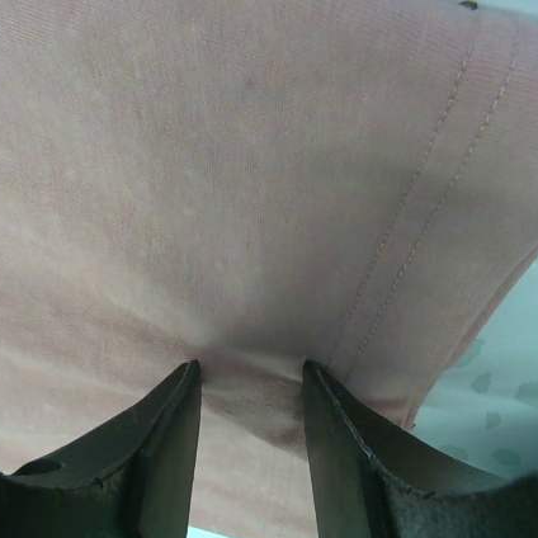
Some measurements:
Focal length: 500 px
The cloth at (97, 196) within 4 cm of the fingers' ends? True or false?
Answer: false
